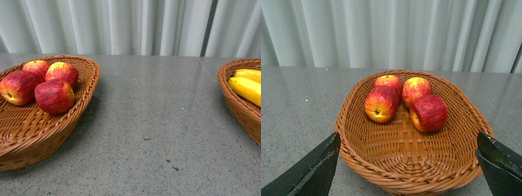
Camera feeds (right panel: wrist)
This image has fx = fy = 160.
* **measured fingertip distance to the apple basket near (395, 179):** 4 inches
